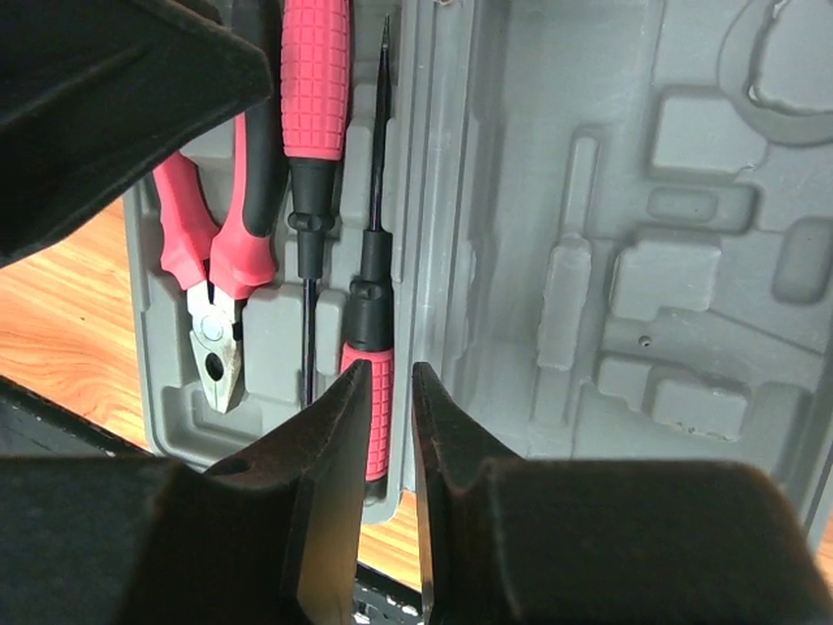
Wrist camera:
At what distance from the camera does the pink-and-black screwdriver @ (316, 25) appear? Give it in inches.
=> It's about 6.2 in away.
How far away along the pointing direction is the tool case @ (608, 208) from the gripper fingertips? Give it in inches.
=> The tool case @ (608, 208): 1.8 in.
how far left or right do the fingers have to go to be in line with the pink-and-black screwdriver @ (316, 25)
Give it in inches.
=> 0.9 in to the left, approximately.
